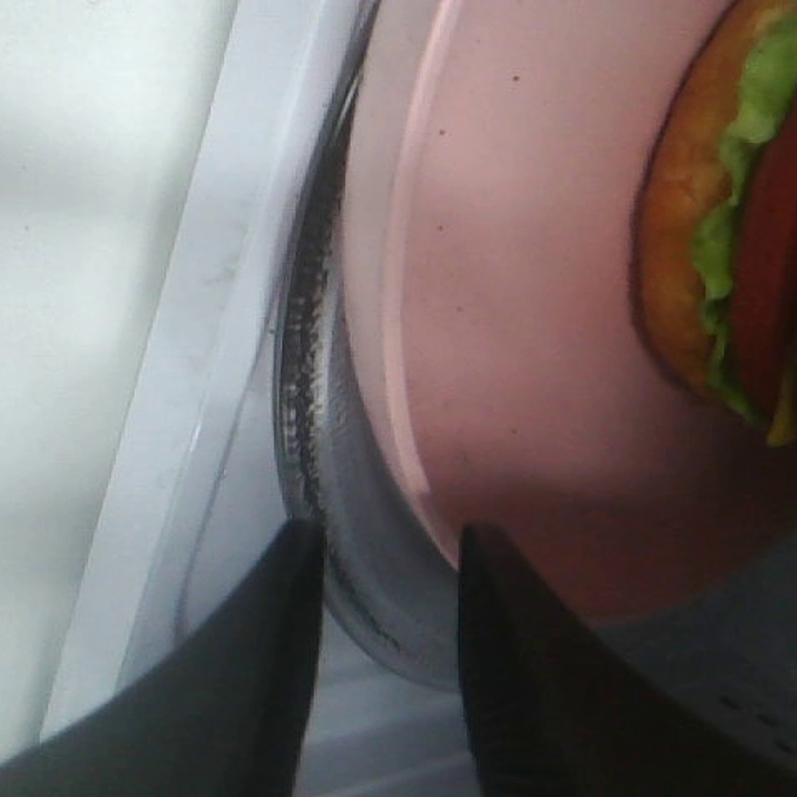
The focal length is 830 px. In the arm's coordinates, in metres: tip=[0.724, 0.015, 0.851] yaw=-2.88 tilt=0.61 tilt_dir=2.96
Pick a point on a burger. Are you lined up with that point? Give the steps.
Burger: pixel (774, 251)
Where the gripper would land if it went straight down: (256, 406)
Gap right in the picture: about 0.085 m
Gap up in the picture: about 0.027 m
Picture right, in the arm's axes = (cos(yaw), sin(yaw)) = (cos(-2.88), sin(-2.88)) = (-0.966, -0.259)
Picture up, in the arm's axes = (-sin(yaw), cos(yaw)) = (0.259, -0.966)
Move = gap right * picture right + gap up * picture up = 0.085 * (-0.966, -0.259) + 0.027 * (0.259, -0.966) = (-0.075, -0.048) m
New position = tip + move = (0.724, 0.015) + (-0.075, -0.048) = (0.649, -0.033) m
Distance to move = sqrt((-0.075)^2 + (-0.048)^2) = 0.089 m
Lined up (within 0.02 m)? 0.089 >= 0.02, so no
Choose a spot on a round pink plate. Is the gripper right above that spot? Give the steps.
Round pink plate: pixel (533, 332)
Where the gripper would land if it went straight down: (256, 406)
Gap right in the picture: about 0.061 m
Gap up in the picture: about 0.000 m
Picture right, in the arm's axes = (cos(yaw), sin(yaw)) = (cos(-2.88), sin(-2.88)) = (-0.966, -0.259)
Picture up, in the arm's axes = (-sin(yaw), cos(yaw)) = (0.259, -0.966)
Move = gap right * picture right + gap up * picture up = 0.061 * (-0.966, -0.259) + 0.000 * (0.259, -0.966) = (-0.059, -0.016) m
New position = tip + move = (0.724, 0.015) + (-0.059, -0.016) = (0.665, -0.001) m
Distance to move = sqrt((-0.059)^2 + (-0.016)^2) = 0.061 m
Lined up (within 0.02 m)? 0.061 >= 0.02, so no
